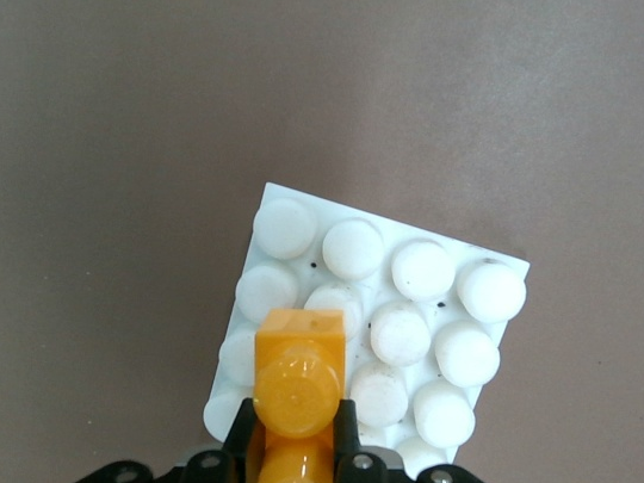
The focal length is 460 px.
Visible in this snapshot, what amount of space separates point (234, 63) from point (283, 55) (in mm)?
23

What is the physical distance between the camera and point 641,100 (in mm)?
199

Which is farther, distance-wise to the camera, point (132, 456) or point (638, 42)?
point (132, 456)

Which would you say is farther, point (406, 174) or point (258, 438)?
point (406, 174)

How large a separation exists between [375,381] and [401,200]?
0.083 m

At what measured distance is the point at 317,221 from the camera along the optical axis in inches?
8.41

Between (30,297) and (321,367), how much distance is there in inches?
7.24

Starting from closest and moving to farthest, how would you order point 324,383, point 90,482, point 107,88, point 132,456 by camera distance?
point 90,482 → point 324,383 → point 107,88 → point 132,456

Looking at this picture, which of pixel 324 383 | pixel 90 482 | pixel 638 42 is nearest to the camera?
pixel 90 482

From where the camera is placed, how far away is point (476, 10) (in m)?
0.200

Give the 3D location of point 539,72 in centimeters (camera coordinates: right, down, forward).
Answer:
(9.5, -7.4, 20.1)

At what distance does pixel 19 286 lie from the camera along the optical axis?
242mm

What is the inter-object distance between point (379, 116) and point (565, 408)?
6.59 inches

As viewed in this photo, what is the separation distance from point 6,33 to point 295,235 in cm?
17.2

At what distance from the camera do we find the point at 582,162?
0.672ft

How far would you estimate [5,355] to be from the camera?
0.249 metres

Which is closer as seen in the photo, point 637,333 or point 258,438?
point 258,438

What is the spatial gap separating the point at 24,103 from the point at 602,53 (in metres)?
0.268

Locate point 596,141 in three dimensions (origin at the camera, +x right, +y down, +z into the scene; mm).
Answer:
(122, -44, 203)

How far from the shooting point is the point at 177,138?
22.2 centimetres

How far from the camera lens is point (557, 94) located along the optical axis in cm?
20.2

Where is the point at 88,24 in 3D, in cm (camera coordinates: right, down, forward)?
(-10.9, -10.2, 21.9)

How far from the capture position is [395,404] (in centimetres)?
20.6
